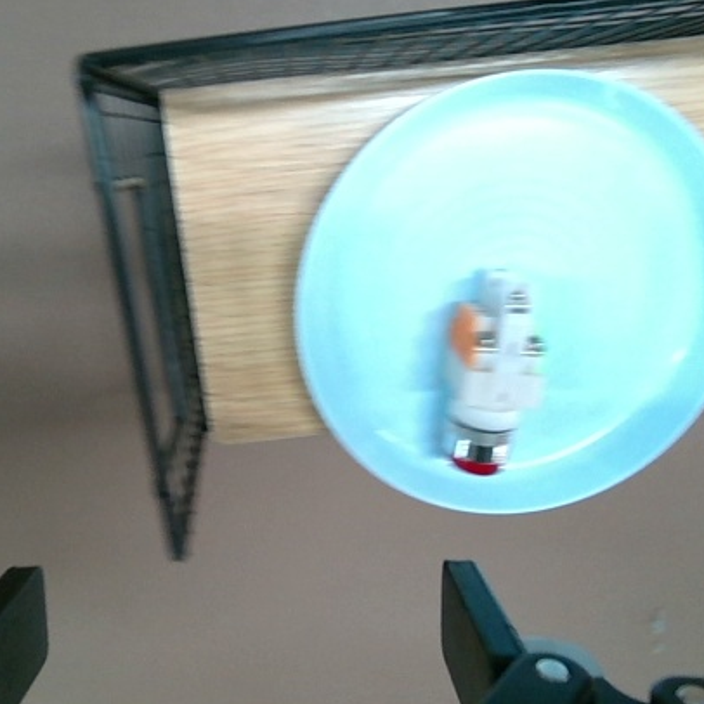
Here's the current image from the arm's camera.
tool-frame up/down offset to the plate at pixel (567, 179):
up 112 mm
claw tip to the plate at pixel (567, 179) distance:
205 mm
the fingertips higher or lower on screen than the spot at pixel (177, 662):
higher
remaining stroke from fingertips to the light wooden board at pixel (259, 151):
114 mm
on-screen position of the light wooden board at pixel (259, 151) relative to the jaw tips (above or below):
above
